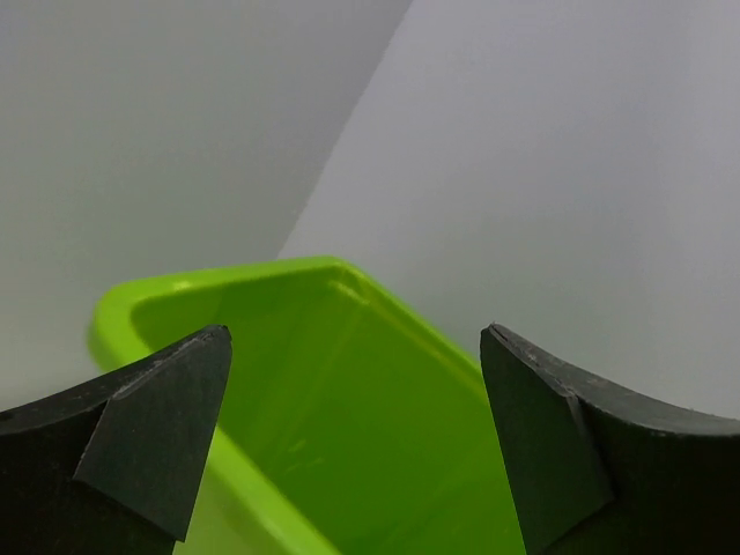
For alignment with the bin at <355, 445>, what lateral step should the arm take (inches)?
0.5in left
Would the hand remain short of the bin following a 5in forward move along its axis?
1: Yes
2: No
2
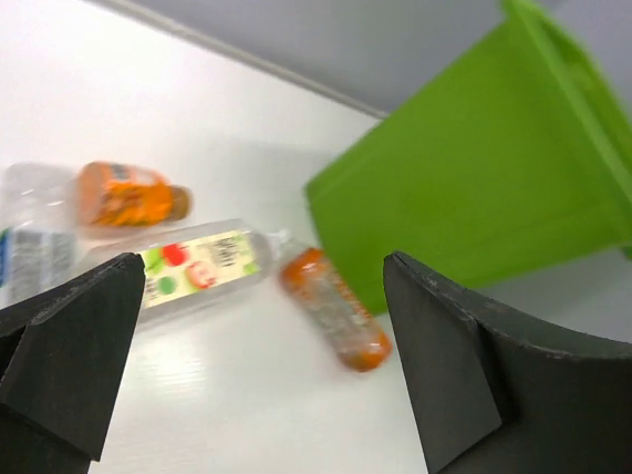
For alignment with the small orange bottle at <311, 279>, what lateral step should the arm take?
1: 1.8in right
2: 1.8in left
1
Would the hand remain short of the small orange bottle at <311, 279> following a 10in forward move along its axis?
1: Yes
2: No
2
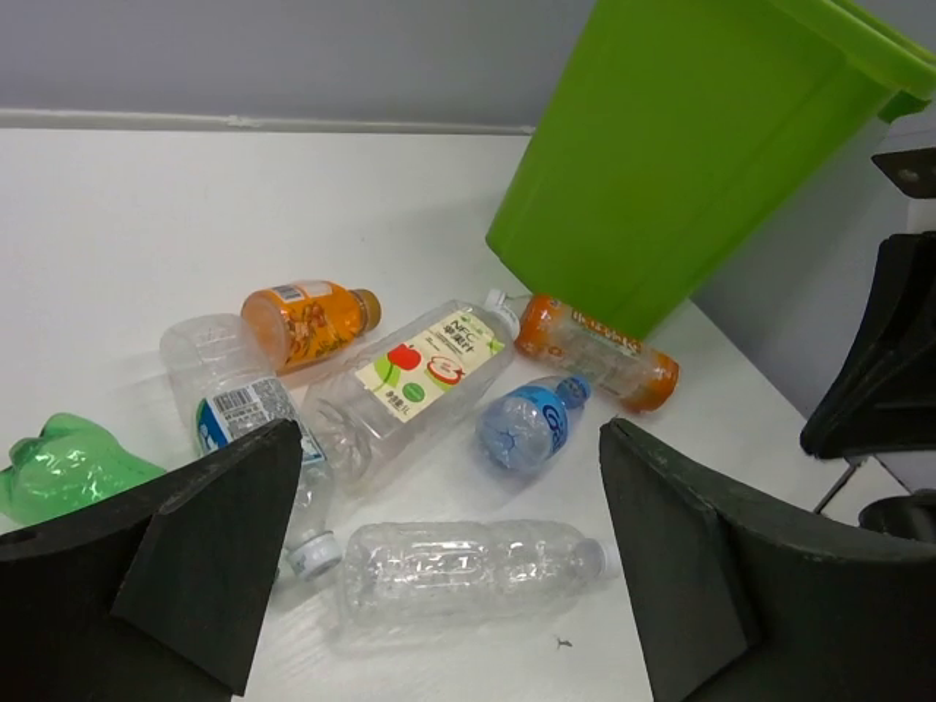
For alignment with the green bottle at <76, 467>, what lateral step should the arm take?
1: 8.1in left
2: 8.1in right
1
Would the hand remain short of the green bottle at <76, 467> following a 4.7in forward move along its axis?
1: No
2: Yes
1
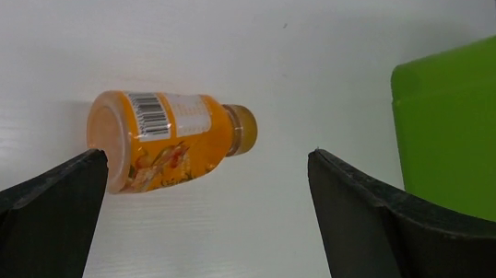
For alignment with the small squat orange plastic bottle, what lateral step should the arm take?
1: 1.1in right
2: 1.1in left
2
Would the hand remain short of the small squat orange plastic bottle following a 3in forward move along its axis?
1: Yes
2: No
2
